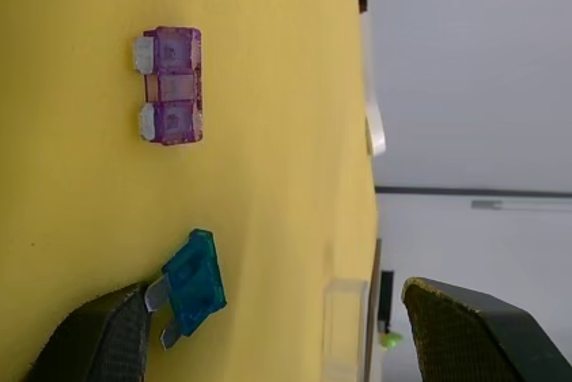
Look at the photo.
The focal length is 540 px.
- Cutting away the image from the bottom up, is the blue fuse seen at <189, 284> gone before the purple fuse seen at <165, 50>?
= yes
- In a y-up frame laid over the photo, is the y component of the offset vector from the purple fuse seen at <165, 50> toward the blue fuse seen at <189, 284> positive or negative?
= negative
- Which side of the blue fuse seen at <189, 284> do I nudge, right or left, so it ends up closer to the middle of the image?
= left
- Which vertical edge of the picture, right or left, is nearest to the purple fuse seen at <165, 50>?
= left
